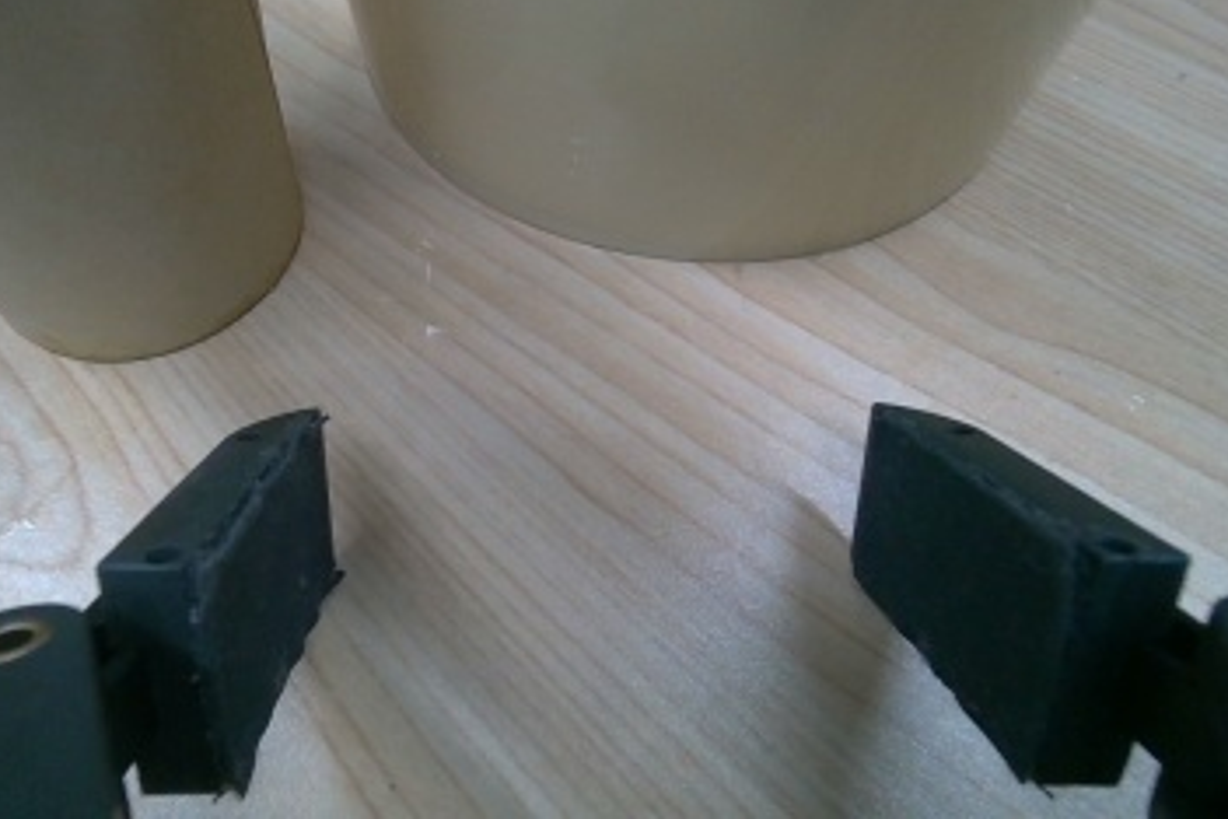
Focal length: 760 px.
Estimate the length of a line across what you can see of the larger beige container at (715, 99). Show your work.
Real size ≈ 10.6 cm
Opposite edges: (393, 120), (1012, 120)
Size in the image = 1012 − 393 = 619 px
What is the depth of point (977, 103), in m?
0.112
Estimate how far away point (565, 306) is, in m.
0.126
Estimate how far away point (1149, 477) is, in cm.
11.0
